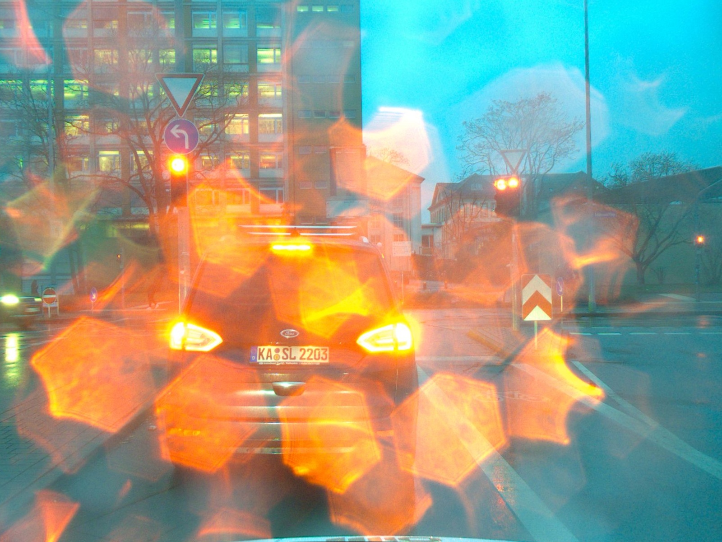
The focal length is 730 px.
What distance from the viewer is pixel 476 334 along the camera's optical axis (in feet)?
41.6

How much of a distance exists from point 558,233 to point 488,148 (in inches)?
146

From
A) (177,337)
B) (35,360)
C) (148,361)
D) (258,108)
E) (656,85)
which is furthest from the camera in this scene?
(35,360)

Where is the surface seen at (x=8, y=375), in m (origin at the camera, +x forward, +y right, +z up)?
(27.32, -13.34, -3.75)

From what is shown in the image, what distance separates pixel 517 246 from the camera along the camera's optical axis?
12.6m

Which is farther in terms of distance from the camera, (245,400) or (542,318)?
(542,318)

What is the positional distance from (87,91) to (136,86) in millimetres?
776

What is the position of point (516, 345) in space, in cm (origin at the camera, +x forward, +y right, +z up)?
(1254, 266, -121)

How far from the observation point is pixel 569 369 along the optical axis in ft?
40.5

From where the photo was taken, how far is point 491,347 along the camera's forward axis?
12641 millimetres

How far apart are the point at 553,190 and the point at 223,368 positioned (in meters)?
12.1

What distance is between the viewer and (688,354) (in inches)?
469

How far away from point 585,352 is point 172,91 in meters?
8.18

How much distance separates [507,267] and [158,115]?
21.2ft

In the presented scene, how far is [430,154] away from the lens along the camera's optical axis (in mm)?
15792

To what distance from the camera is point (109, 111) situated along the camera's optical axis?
1208cm

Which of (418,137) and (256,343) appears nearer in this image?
(256,343)

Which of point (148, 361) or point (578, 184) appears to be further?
point (578, 184)

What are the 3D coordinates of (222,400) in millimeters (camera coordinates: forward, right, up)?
(4583, -873, -778)

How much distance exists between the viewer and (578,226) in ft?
50.5

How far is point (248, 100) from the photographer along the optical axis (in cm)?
1266

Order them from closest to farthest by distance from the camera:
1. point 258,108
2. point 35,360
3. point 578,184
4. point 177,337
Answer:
point 177,337, point 258,108, point 578,184, point 35,360

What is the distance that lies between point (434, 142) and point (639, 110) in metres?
4.81
